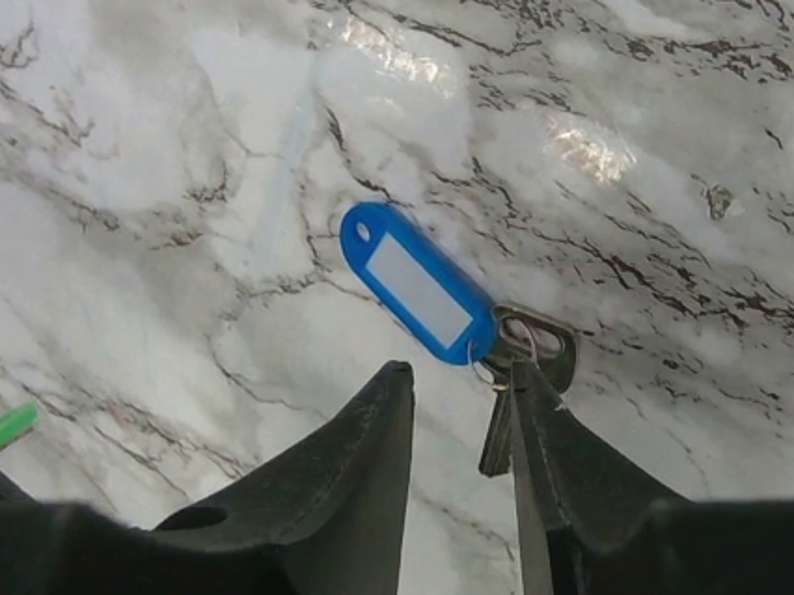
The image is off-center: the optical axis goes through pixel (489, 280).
Determine the vector, in mm, from the camera's origin to the silver key, with components along x right, y down, z forward.
=> [9, 13, 174]
In the camera's frame, with x right, y down, z forward, what is the (x, y, z) position of the blue tag in mm?
=> [-14, 3, 176]
